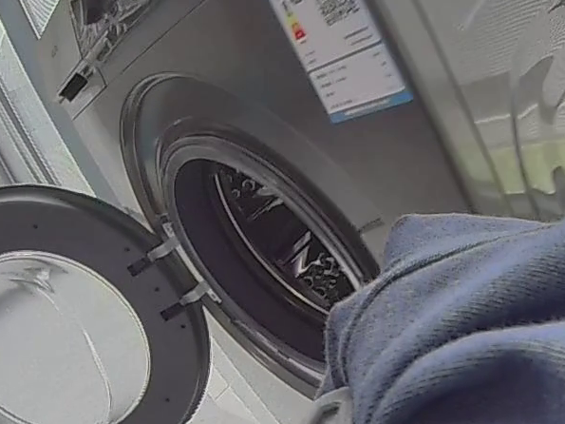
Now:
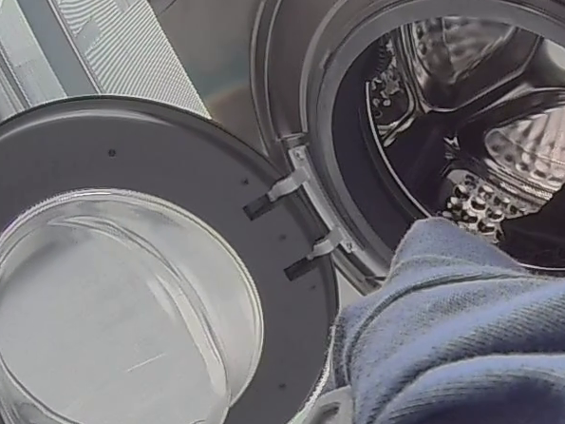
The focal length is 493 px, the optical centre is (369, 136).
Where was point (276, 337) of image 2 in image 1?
[160, 363]
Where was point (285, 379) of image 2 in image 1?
[169, 394]
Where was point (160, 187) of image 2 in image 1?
[69, 252]
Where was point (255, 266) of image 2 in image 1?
[141, 310]
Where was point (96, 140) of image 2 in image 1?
[24, 216]
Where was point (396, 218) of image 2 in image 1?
[246, 277]
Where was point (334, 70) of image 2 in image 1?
[168, 180]
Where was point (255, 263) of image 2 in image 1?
[140, 308]
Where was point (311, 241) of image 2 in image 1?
[180, 292]
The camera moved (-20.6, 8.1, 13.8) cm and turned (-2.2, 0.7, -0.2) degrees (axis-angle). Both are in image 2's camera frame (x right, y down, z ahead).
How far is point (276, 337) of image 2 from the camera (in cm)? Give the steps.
In image 1: (160, 363)
Lens distortion: too large to triangulate
Estimated depth ≈ 49.3 cm
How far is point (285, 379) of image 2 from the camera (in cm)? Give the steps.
In image 1: (169, 394)
Lens distortion: too large to triangulate
Estimated depth ≈ 50.5 cm
